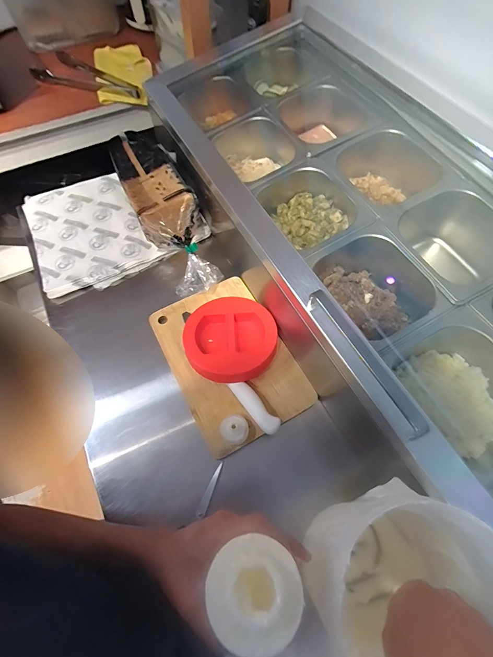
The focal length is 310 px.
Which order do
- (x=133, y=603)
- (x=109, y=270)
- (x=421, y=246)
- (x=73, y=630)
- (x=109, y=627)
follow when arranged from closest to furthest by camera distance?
(x=73, y=630) → (x=109, y=627) → (x=133, y=603) → (x=421, y=246) → (x=109, y=270)

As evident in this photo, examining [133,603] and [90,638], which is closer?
[90,638]

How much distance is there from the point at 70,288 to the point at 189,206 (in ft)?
0.957

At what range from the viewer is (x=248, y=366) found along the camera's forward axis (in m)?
0.505

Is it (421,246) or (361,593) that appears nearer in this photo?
(361,593)

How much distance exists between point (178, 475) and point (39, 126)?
2.894ft

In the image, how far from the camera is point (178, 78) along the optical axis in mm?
661

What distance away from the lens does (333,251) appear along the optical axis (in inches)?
18.81

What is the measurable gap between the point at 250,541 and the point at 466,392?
336 mm

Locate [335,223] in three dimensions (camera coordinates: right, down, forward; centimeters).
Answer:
(15.0, -17.7, 52.5)

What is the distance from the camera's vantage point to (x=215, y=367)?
1.653 ft

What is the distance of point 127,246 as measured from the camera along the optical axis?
0.672 m

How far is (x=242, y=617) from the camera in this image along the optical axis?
0.220 meters

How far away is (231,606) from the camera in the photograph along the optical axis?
0.733 feet

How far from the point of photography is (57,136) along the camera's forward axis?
2.684 feet

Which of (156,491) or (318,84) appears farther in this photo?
(318,84)

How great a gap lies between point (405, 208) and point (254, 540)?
0.504 metres

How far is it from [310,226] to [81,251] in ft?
1.583

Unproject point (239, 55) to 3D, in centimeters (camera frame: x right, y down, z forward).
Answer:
(-1.6, -63.0, 72.0)

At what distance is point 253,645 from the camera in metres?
0.213

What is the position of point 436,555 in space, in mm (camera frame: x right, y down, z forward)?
(216, 257, 354)

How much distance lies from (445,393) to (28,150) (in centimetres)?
108.6

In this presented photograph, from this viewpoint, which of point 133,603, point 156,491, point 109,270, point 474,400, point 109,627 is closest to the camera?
point 109,627
